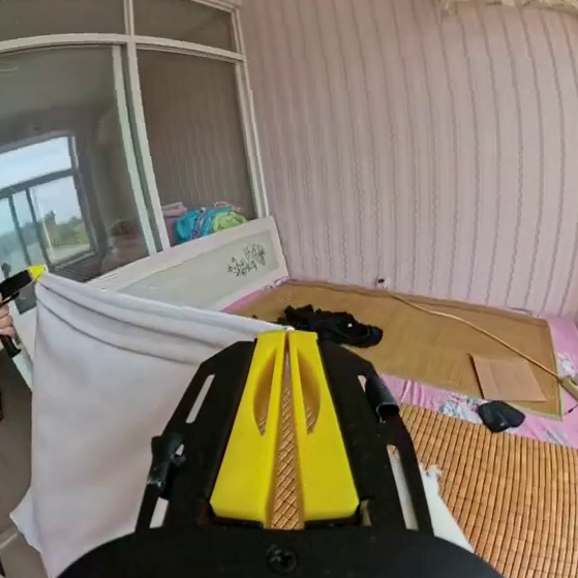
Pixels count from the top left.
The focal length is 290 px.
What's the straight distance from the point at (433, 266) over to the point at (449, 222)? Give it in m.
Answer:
about 0.303 meters
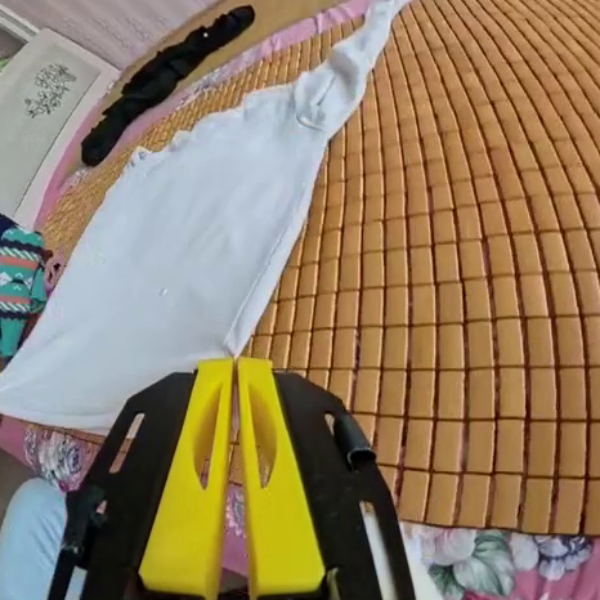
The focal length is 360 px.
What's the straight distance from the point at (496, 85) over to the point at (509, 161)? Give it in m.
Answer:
about 0.143 meters
